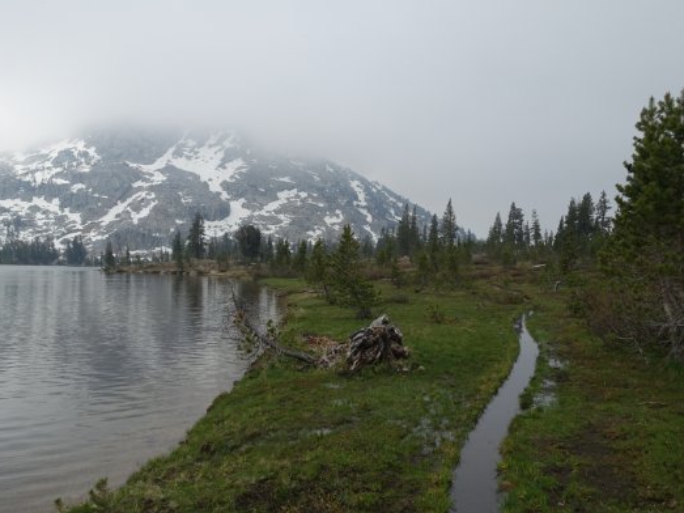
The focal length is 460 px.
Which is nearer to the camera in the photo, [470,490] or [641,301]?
[470,490]

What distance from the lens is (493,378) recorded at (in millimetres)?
25047

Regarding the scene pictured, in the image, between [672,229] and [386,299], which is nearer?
[672,229]

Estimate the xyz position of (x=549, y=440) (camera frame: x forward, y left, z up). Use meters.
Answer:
(16.59, -7.58, -6.70)

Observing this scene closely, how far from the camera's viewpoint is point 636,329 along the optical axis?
29.6 metres

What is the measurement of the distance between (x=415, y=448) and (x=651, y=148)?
2252 centimetres

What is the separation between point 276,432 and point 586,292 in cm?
2812

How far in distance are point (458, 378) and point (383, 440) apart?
10.3 meters

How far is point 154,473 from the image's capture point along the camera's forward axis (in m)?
15.6

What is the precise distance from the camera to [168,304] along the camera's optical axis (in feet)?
244

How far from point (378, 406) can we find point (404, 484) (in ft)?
23.9

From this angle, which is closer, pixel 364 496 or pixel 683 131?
pixel 364 496

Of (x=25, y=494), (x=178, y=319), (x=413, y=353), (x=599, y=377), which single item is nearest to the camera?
(x=25, y=494)

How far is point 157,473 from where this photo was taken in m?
15.7

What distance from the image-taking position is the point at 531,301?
6666 cm

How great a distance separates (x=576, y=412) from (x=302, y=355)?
630 inches

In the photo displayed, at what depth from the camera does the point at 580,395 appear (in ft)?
71.6

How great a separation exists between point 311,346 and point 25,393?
1789 centimetres

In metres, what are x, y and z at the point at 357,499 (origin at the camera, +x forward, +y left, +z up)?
(12.42, -0.43, -6.56)

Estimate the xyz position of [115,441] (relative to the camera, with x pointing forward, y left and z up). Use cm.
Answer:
(1972, 962, -788)

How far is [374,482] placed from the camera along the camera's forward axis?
44.4 feet

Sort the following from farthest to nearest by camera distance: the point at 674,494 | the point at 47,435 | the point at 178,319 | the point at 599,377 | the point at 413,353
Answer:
the point at 178,319, the point at 413,353, the point at 599,377, the point at 47,435, the point at 674,494

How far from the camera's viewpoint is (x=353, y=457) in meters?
15.2
